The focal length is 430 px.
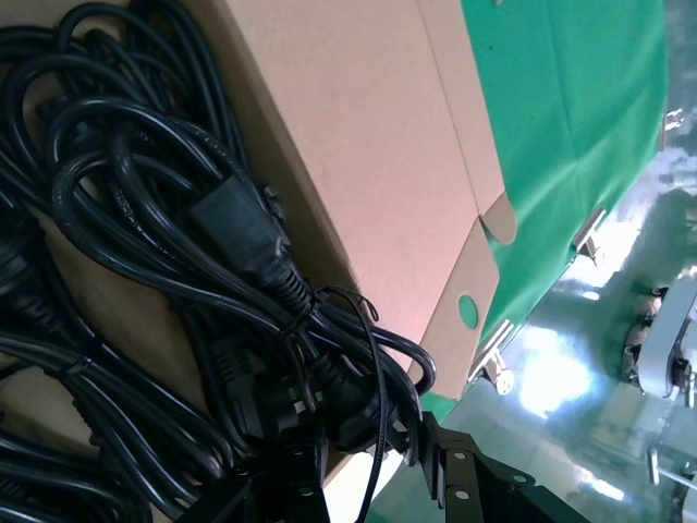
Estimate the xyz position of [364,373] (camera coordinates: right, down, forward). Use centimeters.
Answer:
(0.5, 4.0, 15.5)

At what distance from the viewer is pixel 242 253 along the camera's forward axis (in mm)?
136

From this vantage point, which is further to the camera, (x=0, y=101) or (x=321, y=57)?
(x=321, y=57)

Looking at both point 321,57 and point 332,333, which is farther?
point 321,57

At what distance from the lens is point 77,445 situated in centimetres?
18.0

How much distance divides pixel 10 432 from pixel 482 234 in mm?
321

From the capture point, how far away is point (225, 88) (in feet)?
0.60

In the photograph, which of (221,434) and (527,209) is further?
(527,209)

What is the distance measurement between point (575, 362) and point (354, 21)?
113.97 inches

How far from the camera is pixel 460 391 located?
27.0 centimetres

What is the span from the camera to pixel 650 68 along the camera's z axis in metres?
0.54

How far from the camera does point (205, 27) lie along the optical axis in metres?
0.17

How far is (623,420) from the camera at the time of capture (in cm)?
337.1

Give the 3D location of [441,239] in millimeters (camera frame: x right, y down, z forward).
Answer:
(62, -17, 293)

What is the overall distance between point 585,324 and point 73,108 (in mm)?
2976

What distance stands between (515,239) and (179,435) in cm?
33.4

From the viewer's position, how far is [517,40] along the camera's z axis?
36.3 centimetres
